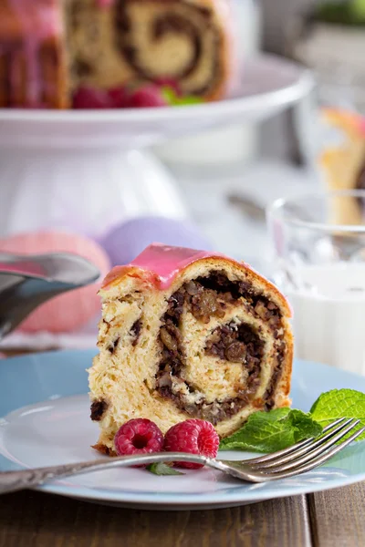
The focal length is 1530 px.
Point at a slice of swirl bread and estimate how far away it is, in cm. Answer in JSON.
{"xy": [189, 343], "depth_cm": 62.6}
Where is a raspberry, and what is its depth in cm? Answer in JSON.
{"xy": [192, 440], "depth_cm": 58.4}
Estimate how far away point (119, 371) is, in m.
0.616
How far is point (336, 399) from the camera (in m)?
0.621
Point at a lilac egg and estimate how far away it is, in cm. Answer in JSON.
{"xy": [149, 234], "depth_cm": 87.7}
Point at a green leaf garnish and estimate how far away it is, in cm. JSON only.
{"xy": [272, 431], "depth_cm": 60.6}
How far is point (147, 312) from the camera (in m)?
0.616
